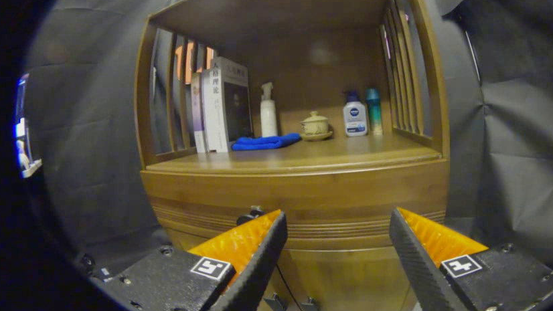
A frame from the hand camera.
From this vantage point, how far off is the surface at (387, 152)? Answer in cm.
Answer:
I'd estimate 30.1 cm.
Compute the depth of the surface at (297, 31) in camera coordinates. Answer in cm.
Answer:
53.2 cm, roughly.
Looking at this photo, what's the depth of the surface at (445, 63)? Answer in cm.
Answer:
Roughly 60.7 cm.
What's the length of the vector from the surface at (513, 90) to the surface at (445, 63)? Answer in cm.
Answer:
That's roughly 33.9 cm.
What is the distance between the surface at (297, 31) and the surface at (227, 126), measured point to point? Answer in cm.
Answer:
37.2 cm or so.
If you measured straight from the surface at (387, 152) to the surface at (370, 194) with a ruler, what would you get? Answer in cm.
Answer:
About 9.5 cm.
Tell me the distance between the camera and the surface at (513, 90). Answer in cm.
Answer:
37.8 cm from the camera.
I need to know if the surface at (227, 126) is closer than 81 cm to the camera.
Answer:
Yes.
